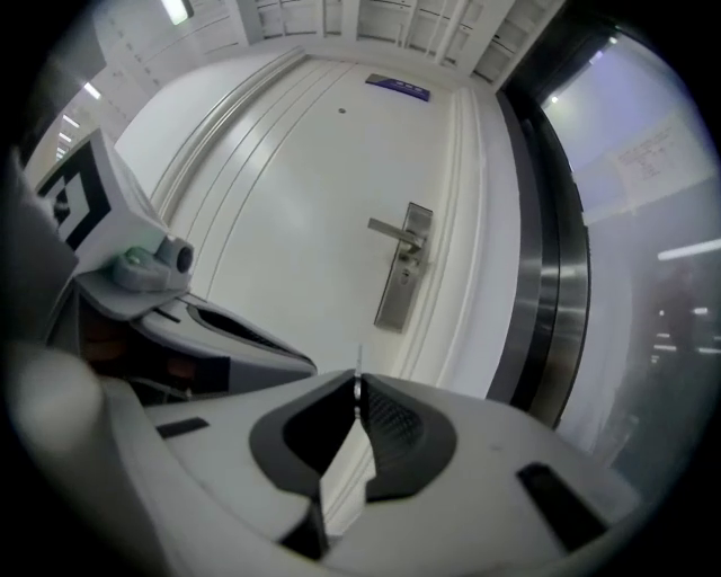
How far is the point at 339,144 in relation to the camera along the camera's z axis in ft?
1.373

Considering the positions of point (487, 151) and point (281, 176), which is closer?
point (281, 176)

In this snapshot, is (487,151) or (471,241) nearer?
(471,241)

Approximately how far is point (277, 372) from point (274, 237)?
15.16 inches

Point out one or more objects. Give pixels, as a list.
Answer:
- thin silver metal key (359,366)

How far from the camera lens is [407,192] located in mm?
425

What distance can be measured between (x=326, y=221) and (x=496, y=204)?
1.695 ft

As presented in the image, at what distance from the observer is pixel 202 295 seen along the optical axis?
35.2 centimetres

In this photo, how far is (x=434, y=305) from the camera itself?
371 millimetres

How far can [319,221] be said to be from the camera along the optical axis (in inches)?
15.60

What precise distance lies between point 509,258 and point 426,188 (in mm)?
324

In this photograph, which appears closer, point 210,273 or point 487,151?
point 210,273

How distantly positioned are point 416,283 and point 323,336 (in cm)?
25.0

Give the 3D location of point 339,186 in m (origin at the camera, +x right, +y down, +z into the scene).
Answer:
(-0.054, -0.260, 0.408)

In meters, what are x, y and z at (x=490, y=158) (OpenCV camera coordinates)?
(0.470, -0.459, 0.436)

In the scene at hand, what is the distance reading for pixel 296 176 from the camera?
40.0 cm

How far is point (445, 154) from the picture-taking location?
45.0cm

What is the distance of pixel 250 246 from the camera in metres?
0.376
